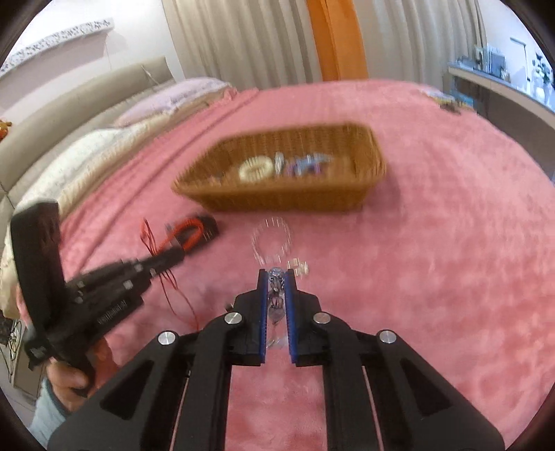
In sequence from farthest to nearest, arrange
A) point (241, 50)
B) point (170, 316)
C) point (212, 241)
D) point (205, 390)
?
point (241, 50)
point (212, 241)
point (170, 316)
point (205, 390)

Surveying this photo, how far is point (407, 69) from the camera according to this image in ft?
4.108

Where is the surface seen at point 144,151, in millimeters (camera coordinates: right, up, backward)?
(-500, 279, -660)

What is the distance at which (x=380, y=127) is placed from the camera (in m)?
0.424

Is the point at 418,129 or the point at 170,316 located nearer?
the point at 170,316

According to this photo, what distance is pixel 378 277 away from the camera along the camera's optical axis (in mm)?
182

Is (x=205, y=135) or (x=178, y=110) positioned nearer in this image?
(x=205, y=135)

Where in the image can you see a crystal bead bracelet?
[276, 290]

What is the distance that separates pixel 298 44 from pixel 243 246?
1.945 meters

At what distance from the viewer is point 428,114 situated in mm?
466

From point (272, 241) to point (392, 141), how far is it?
1.070ft

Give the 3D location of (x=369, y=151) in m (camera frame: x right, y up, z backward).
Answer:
(0.122, 0.098, -0.252)

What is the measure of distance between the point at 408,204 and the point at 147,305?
1.152 ft

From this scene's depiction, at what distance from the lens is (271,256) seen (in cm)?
23.3

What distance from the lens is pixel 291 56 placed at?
146.2 centimetres

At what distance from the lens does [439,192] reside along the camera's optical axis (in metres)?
0.237

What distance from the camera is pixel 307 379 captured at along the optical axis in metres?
0.132

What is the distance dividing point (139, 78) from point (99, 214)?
4.418 ft
